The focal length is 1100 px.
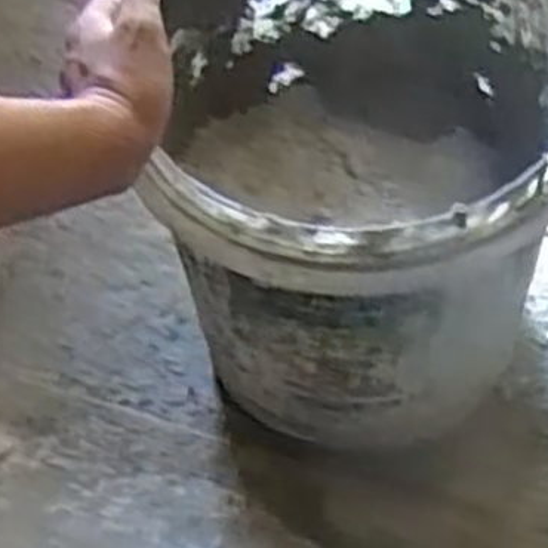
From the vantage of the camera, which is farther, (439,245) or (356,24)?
(356,24)

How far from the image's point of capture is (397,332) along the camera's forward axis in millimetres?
665

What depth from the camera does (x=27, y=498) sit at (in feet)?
2.675

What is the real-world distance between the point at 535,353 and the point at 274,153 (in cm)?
26.7

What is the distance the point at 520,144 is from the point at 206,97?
8.91 inches

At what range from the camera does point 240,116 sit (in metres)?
0.804

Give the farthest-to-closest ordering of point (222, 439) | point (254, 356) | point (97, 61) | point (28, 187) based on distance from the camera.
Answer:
point (222, 439)
point (254, 356)
point (97, 61)
point (28, 187)

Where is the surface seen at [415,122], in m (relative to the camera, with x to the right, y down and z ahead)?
(0.105, -0.112, 0.810)

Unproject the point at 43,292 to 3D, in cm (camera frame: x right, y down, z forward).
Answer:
(-18.8, 1.5, 93.1)

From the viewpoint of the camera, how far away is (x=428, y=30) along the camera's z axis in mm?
775

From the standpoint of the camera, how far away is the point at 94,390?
871mm

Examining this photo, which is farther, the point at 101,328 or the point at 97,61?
the point at 101,328

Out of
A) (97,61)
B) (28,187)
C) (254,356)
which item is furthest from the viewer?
(254,356)

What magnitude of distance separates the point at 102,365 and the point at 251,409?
0.128 metres

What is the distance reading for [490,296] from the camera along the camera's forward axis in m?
0.661

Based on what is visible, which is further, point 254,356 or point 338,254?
point 254,356

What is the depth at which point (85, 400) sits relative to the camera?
0.863 m

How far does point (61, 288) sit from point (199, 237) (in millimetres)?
353

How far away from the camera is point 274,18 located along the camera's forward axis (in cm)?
77.4

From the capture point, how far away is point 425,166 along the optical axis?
2.593ft

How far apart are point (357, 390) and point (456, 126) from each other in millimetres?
211

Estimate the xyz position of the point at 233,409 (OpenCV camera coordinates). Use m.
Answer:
(-0.031, 0.104, 0.855)

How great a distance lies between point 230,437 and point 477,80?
31.9 centimetres
